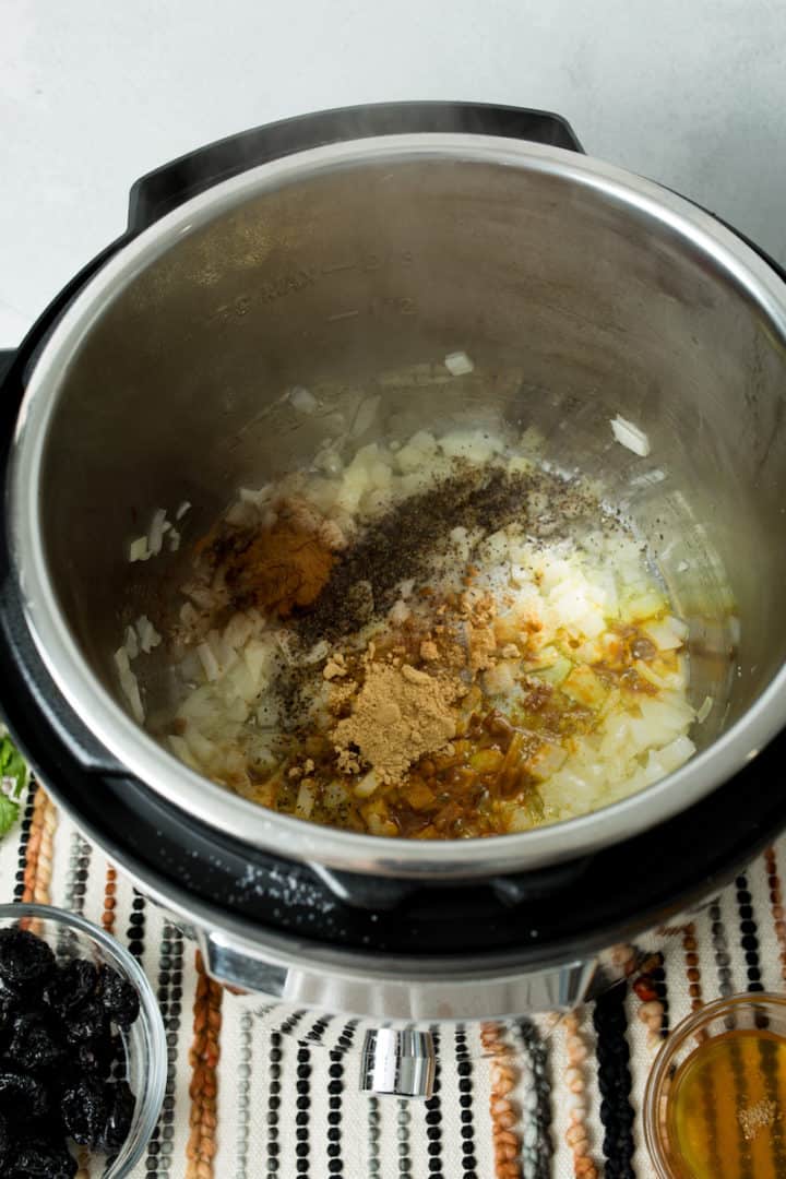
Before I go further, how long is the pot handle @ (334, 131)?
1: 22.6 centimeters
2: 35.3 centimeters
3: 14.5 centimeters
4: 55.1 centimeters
3

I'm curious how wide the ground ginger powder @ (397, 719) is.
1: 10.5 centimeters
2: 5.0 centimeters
2

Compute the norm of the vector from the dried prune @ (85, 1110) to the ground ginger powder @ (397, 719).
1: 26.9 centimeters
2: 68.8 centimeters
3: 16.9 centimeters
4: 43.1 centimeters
3

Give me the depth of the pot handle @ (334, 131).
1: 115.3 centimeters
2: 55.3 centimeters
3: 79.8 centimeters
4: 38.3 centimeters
2

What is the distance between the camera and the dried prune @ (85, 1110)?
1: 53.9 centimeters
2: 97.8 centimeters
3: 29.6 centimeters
1

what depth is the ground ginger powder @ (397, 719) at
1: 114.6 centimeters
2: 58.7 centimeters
2

